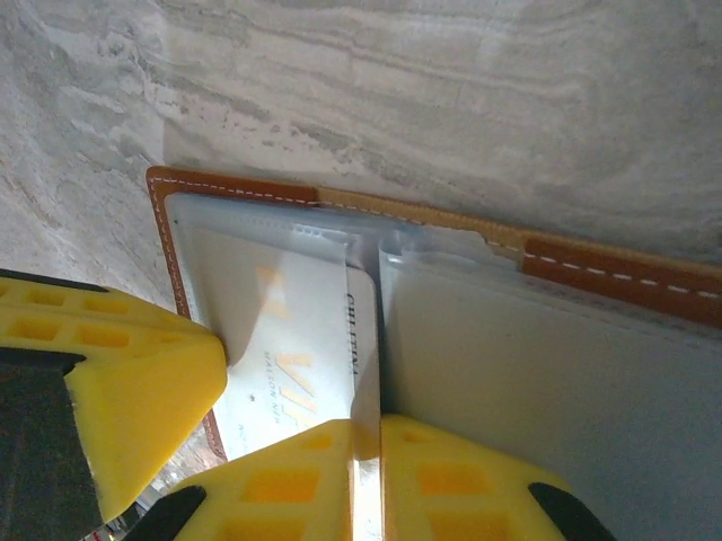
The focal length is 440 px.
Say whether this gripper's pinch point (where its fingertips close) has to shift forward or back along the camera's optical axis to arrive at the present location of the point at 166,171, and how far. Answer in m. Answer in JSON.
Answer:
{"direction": "forward", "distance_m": 0.025}

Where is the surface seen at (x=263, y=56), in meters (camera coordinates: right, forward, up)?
(-0.019, 0.085, 0.042)

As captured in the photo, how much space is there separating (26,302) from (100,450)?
0.133ft

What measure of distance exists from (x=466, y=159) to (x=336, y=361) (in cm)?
4.7

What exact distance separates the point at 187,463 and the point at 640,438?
0.20 m

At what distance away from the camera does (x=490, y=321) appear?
6.9 centimetres

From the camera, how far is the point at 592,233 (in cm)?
6.4

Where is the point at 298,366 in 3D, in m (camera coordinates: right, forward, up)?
(-0.015, 0.100, -0.022)

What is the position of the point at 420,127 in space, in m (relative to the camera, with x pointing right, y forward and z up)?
(0.010, 0.073, 0.024)

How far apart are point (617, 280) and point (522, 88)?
30 millimetres

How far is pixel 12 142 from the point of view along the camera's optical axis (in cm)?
17.4

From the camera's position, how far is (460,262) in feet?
0.23

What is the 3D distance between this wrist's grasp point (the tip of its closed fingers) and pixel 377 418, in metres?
0.008

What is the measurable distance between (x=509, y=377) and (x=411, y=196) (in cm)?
3.5

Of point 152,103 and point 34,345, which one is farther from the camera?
point 152,103

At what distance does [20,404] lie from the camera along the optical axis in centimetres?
7.6

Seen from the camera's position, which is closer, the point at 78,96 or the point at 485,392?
the point at 485,392

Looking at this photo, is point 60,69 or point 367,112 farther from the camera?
point 60,69

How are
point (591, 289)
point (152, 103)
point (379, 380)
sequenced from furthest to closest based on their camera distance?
1. point (152, 103)
2. point (379, 380)
3. point (591, 289)

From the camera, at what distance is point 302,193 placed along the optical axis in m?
0.09

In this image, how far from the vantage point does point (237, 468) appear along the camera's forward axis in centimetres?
6.9

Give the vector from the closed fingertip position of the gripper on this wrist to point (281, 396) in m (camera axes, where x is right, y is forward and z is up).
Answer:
(-0.021, 0.016, 0.004)

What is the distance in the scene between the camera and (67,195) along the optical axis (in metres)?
0.16

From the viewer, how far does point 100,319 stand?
100 mm

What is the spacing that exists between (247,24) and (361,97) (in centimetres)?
2.9

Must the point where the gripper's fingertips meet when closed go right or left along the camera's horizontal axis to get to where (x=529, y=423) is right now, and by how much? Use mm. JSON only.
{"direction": "right", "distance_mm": 26}

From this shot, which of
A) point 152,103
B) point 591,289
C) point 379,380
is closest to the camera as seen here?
point 591,289
